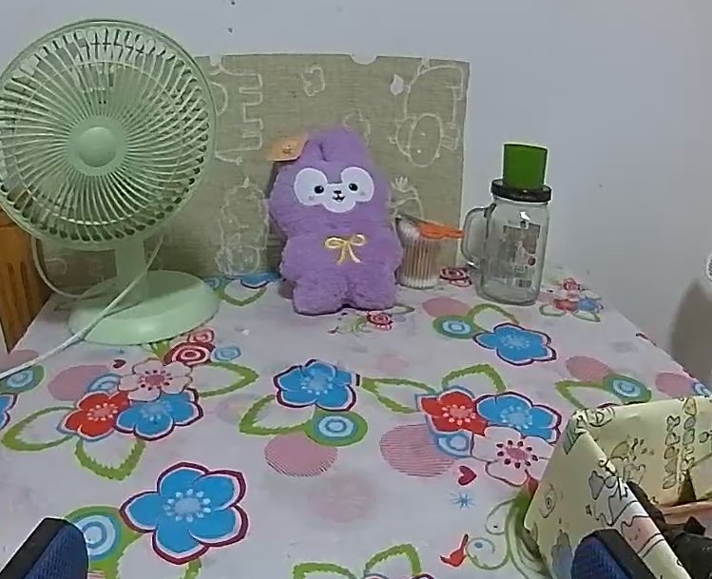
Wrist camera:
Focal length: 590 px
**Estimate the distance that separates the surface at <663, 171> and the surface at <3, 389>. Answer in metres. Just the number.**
0.933

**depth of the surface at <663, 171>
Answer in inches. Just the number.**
32.5

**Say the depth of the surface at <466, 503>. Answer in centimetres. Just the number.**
36.9

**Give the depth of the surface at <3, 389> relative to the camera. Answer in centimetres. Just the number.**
47.7

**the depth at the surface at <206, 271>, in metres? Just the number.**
0.755

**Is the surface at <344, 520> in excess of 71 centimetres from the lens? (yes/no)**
no

